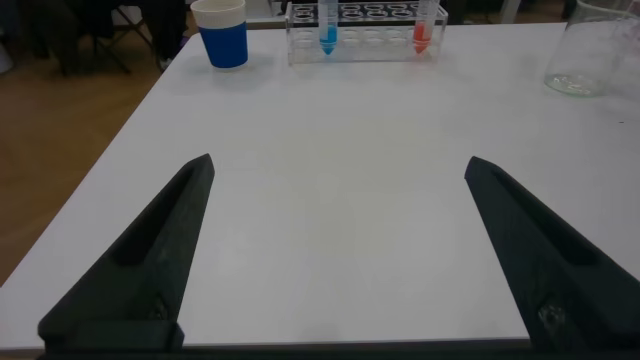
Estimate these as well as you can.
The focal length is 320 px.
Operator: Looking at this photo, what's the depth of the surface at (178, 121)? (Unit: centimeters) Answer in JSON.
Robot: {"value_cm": 40.4}
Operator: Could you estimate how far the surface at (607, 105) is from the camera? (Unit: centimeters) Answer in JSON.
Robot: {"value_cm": 41.0}
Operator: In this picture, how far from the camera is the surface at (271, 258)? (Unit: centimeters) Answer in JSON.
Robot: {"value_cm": 25.8}
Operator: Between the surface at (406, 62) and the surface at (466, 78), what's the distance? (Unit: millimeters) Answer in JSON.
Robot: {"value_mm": 95}
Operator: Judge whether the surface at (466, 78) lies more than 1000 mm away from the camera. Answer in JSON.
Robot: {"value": false}
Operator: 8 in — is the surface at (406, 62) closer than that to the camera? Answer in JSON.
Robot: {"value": false}
